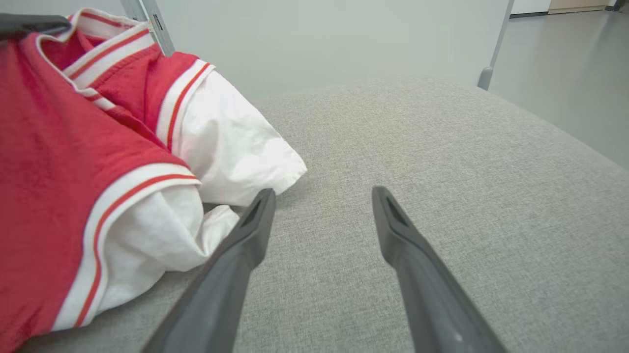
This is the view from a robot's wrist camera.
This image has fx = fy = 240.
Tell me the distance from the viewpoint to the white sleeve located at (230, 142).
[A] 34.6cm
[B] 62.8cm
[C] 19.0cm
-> [C] 19.0cm
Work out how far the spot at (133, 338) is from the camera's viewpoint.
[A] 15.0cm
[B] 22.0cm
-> [A] 15.0cm
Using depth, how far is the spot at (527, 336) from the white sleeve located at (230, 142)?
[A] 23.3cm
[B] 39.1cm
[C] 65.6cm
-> [A] 23.3cm
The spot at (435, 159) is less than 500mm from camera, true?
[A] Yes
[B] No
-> [A] Yes
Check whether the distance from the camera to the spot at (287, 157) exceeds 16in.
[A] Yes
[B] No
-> [B] No
